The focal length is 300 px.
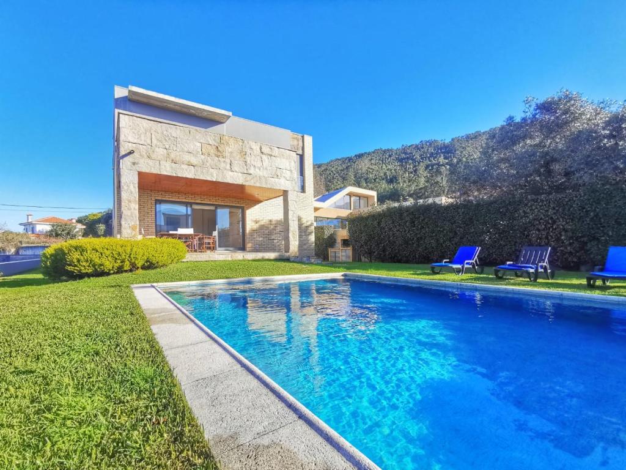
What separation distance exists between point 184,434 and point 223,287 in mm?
6650

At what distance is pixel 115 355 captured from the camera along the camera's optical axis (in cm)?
251

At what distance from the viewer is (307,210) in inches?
619

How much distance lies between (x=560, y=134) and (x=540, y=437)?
13.0 metres

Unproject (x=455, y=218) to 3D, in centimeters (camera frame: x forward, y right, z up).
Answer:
(1238, 596, 68)

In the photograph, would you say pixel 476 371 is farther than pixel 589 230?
No

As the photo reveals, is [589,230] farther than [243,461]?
Yes

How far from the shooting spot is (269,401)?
1678 millimetres

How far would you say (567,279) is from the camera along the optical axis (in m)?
7.47

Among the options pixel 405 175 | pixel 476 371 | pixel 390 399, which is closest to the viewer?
pixel 390 399

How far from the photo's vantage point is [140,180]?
37.1ft

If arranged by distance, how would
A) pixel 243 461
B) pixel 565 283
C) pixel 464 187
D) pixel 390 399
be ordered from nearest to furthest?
pixel 243 461, pixel 390 399, pixel 565 283, pixel 464 187

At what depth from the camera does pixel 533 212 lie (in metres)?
10.1

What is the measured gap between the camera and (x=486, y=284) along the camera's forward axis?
658 centimetres

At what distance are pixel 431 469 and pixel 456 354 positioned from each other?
183 centimetres

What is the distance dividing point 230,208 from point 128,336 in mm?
12528

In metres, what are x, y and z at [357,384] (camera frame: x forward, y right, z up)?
(2.59, 0.39, -1.31)

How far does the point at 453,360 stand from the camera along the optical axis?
3051 mm

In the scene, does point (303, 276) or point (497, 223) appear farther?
point (497, 223)

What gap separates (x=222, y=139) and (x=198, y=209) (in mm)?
4074

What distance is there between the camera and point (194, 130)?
11.5 meters

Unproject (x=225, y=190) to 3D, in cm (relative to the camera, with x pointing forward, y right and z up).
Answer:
(1310, -387, 197)

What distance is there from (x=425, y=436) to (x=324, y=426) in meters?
0.89
